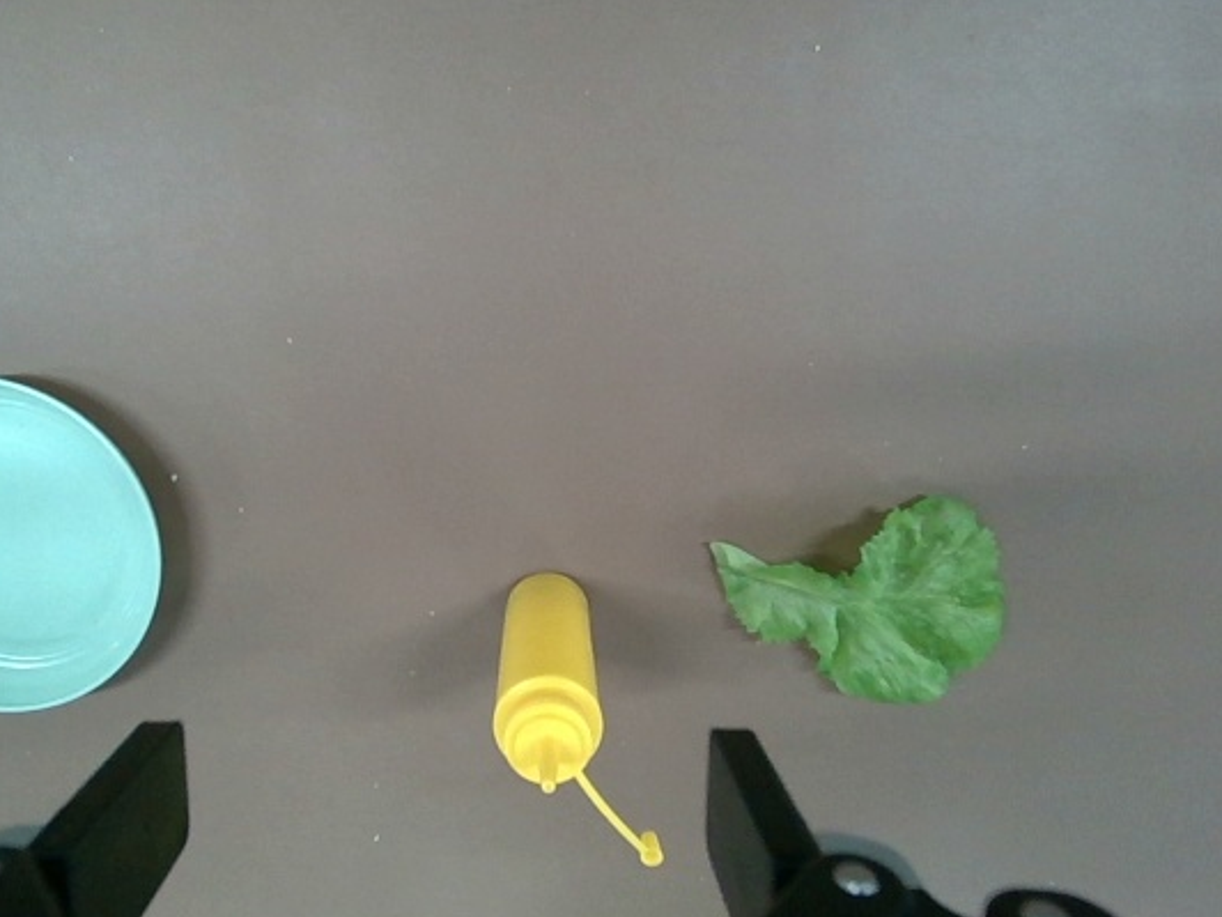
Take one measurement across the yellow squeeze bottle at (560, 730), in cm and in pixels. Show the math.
True span ≈ 4.6 cm
Edge pixels: (498, 749), (602, 718)
Span in the image = √((602 - 498)² + (749 - 718)²) = 109 px
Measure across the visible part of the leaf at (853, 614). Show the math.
True span ≈ 13.9 cm
Edge pixels: (758, 635), (1000, 583)
Span in the image = √((1000 - 758)² + (635 - 583)²) = 248 px
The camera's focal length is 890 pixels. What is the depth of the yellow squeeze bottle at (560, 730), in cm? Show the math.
Depth = focal length × true span / span in the image = 890 × 4.6 / 109 = 37.6 cm
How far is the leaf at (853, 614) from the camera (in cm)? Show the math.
Depth = focal length × true span / span in the image = 890 × 13.9 / 248 = 49.9 cm
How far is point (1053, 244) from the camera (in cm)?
46.8
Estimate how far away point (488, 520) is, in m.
0.508
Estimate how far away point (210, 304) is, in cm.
48.9
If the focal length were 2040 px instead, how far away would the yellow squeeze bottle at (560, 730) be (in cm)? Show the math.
Depth = focal length × true span / span in the image = 2040 × 4.6 / 109 = 86.1 cm
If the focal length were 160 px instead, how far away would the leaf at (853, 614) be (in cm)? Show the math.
Depth = focal length × true span / span in the image = 160 × 13.9 / 248 = 9.0 cm
